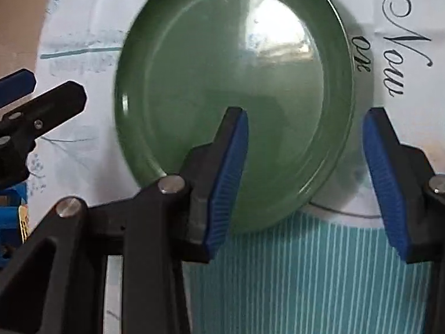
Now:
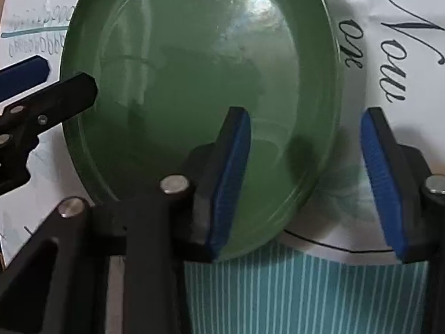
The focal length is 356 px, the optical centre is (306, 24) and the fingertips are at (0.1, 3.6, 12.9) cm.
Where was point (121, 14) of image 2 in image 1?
[173, 36]
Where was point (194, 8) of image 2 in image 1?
[238, 30]
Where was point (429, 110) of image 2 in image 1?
[421, 101]
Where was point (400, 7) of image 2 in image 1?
[397, 25]
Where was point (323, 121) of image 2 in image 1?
[342, 114]
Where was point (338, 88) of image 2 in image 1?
[353, 87]
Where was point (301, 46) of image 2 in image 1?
[324, 56]
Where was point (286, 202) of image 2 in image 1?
[309, 182]
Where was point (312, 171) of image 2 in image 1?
[332, 155]
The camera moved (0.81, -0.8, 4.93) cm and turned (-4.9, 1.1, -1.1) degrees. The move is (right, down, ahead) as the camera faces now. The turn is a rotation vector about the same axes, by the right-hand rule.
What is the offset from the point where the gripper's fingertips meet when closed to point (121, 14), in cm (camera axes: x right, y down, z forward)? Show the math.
Match in image 1: (173, 36)
Lens distortion: too large to triangulate
Depth ≈ 18.1 cm
Right of the camera ≈ -10.4 cm
Down from the camera ≈ -0.5 cm
From the fingertips = (right, down, depth) - fingertips = (-10.4, -0.5, 18.1) - (0.1, 3.6, 12.9) = (-10.5, -4.1, 5.2) cm
Between the fingers? no
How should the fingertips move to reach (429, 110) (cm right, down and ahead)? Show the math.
Match in image 1: (421, 101)
Lens distortion: large, but it has little effect on this depth
Corrected for the turn = (421, 101) rotated by (4.9, -1.1, 1.1) degrees = (411, 71)
Parallax in y = 71 - 110 = -39 px
Pixels from centre = 71 - 24 = 47 px
Depth = (focal length · move down - pixels from centre · move ahead) / parallax = (356 · (-0.8) - 47 · 4.93) / (-39) = (-284.8 - 231.71) / (-39) = -516.51 / (-39) = 13.2 cm
Right of the camera ≈ 4.9 cm
Down from the camera ≈ 3.4 cm
From the fingertips = (right, down, depth) - fingertips = (4.9, 3.4, 13.2) - (0.1, 3.6, 12.9) = (4.8, -0.2, 0.3) cm
Between the fingers? maybe
